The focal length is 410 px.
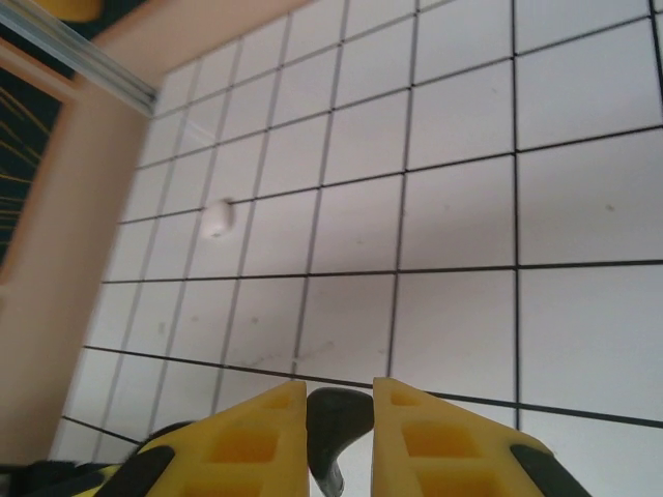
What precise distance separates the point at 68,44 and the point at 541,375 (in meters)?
0.838

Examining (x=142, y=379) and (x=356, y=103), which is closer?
(x=356, y=103)

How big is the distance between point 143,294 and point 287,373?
28.8 centimetres

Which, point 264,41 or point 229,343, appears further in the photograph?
point 264,41

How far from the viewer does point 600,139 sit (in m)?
0.307

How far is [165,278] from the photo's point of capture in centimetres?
55.6

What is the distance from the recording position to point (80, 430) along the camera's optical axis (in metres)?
0.554

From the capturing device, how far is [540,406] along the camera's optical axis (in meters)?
0.274

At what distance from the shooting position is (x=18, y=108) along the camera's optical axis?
2.087ft

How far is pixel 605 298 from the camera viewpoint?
0.273m

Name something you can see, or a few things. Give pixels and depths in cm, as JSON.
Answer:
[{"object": "black earbud", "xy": [337, 426], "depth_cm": 8.8}]

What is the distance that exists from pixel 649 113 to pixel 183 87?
25.95 inches

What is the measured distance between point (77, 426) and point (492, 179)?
61.3cm

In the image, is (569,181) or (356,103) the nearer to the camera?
(569,181)

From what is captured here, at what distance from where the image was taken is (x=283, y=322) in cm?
41.8

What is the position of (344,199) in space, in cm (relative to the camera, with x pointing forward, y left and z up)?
(42.5, -1.4, 5.5)

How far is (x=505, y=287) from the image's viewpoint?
1.022ft

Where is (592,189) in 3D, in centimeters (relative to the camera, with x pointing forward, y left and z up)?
(29.9, -19.2, 4.6)
